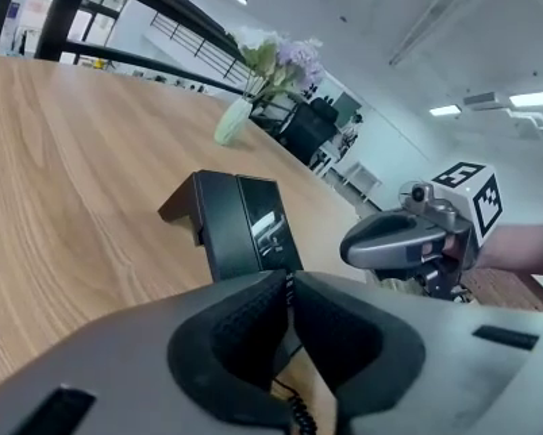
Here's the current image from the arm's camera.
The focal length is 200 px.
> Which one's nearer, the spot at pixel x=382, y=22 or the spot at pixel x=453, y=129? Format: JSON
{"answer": "spot at pixel x=382, y=22"}
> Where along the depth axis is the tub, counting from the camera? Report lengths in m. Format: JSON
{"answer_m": null}
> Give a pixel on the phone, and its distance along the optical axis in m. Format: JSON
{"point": [243, 226], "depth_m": 0.19}
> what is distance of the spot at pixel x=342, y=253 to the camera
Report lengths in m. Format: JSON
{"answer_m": 0.20}
